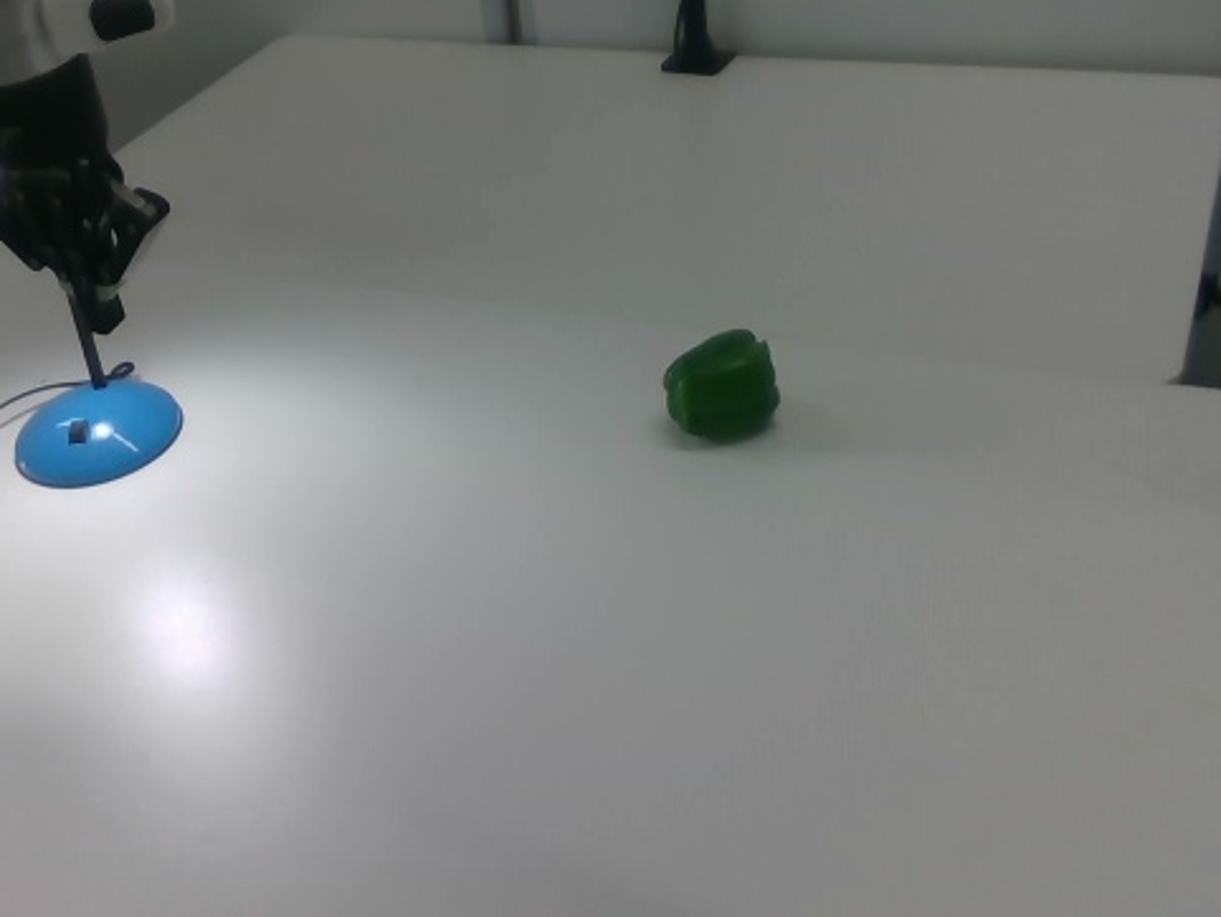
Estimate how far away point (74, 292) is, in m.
0.905
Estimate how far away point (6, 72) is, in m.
0.780
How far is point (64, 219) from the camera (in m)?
0.857
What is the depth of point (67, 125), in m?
0.817
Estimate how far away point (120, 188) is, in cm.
85.2
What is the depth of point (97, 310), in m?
0.909
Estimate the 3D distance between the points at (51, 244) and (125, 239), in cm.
5.2
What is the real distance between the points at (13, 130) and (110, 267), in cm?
10.2
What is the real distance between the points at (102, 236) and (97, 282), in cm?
2.8
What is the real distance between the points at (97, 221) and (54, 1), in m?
0.135
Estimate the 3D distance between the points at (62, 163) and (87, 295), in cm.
10.2
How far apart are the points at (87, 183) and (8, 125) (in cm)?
5.5
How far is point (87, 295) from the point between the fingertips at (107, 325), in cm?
3.3
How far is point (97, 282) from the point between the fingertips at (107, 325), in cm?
4.0
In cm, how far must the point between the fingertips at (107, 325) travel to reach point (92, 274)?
5.1
